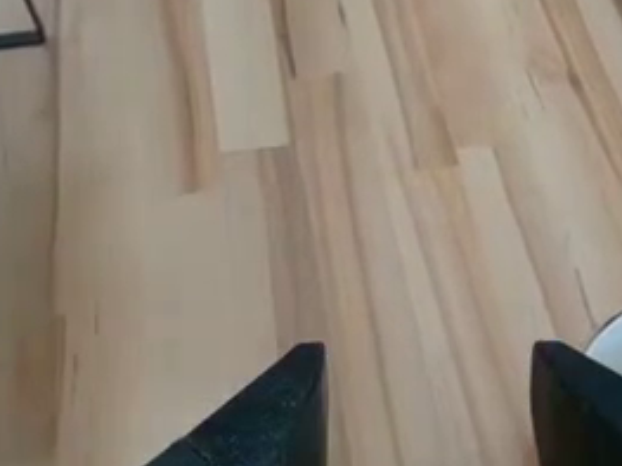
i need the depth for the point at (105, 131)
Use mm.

470 millimeters

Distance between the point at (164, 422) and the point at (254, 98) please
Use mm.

207 millimeters

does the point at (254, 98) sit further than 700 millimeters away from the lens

No

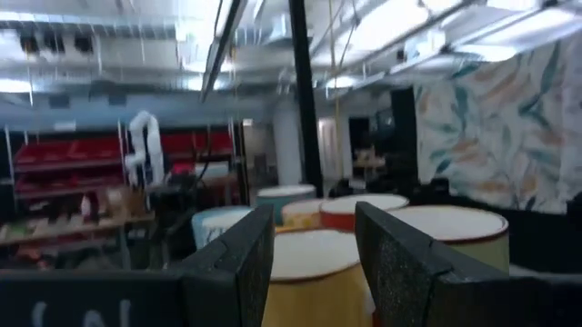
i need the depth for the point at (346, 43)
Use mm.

3730 millimeters

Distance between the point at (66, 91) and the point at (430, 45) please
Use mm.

4851 millimeters

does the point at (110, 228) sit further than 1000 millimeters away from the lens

Yes

